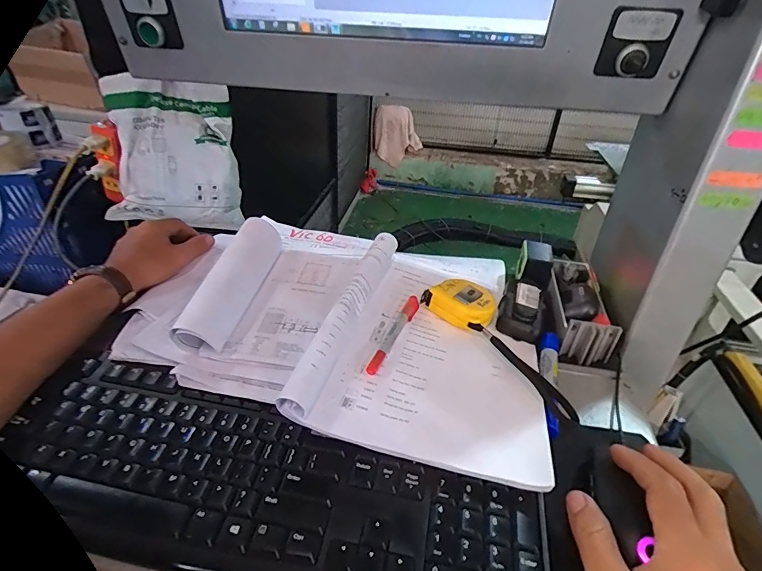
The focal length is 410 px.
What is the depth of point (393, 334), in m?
0.417
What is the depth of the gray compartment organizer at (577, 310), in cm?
48.6
